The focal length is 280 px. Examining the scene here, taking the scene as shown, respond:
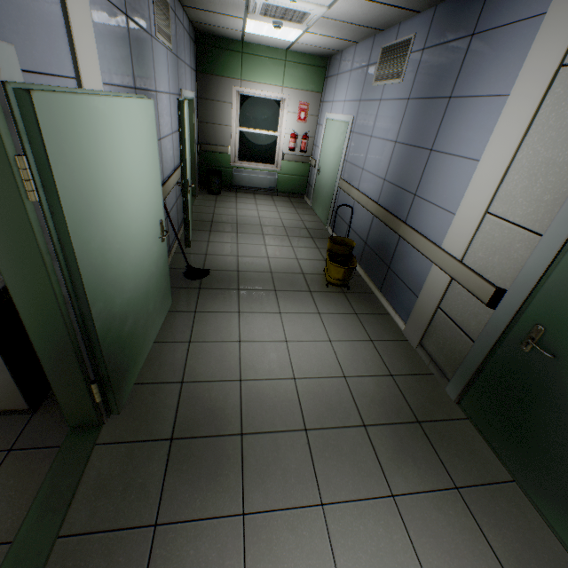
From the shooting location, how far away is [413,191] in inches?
134

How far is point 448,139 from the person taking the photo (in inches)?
113

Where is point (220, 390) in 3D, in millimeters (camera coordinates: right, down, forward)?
(-548, 915, 2451)

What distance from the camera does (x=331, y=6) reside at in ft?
11.8

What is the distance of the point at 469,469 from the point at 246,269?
3351 mm

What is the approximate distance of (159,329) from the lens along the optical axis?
2920 millimetres

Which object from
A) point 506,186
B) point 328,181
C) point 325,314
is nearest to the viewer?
point 506,186

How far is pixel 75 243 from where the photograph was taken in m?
1.43

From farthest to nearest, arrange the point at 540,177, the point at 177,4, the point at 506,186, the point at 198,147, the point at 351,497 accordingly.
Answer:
the point at 198,147, the point at 177,4, the point at 506,186, the point at 540,177, the point at 351,497

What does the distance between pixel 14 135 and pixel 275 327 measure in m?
2.58

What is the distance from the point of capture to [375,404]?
2.54 meters

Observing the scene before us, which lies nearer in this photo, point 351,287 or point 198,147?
point 351,287

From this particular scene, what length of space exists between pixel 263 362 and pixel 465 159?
271 centimetres

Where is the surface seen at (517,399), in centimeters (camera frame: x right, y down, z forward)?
(173, 86, 210)

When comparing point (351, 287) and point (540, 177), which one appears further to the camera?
point (351, 287)

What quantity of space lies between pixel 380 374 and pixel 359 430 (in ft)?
2.35

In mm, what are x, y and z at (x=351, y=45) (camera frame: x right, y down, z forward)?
(1240, -4408, 5254)

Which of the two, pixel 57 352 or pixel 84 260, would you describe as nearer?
pixel 84 260

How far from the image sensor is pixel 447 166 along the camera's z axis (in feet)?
9.41

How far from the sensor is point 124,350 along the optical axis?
2.12 m

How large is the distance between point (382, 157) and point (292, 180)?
14.0 ft

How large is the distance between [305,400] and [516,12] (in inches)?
139

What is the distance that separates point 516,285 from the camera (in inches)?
83.6
